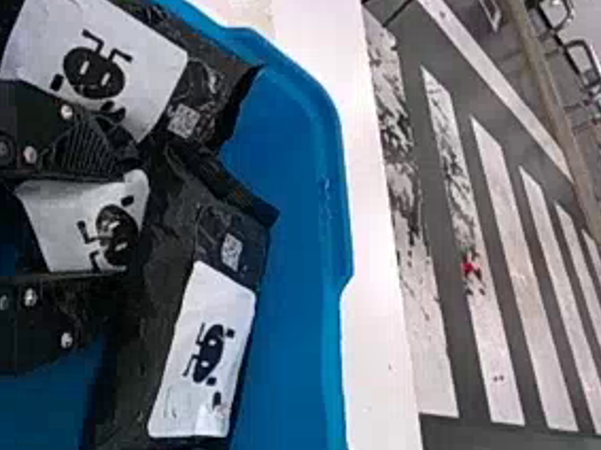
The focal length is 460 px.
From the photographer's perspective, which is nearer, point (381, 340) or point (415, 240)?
point (381, 340)

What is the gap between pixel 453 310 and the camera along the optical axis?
225.4 centimetres

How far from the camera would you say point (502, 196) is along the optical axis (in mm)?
3552

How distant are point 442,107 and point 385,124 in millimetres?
1016

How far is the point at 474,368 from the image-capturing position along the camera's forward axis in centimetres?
221.9

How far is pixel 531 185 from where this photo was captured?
14.347 feet

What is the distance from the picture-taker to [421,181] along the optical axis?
251.5 cm

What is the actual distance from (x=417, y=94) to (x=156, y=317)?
3003 mm

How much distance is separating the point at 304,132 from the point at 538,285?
362.2 cm

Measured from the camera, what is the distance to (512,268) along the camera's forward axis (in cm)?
314.1

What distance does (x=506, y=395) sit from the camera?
2386mm

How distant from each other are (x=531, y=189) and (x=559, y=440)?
90.30 inches

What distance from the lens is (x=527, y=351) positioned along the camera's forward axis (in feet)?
9.248

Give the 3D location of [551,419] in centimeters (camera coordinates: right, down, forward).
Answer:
(141.6, 110.6, 271.3)

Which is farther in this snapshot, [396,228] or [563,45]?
[563,45]

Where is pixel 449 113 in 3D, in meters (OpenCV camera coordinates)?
(1.029, -0.781, 3.293)

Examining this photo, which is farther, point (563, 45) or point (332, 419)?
point (563, 45)

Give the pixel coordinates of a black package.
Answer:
(86,223)
